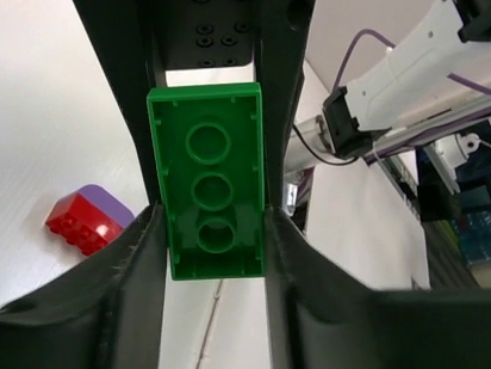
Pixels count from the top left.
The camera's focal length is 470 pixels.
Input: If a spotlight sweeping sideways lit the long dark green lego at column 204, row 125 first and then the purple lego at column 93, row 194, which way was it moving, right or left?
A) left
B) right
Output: A) left
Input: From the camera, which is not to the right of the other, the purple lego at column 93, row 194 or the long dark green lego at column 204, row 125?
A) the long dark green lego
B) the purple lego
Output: B) the purple lego
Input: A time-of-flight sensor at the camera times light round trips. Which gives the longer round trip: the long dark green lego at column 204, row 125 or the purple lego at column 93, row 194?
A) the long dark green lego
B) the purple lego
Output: B) the purple lego
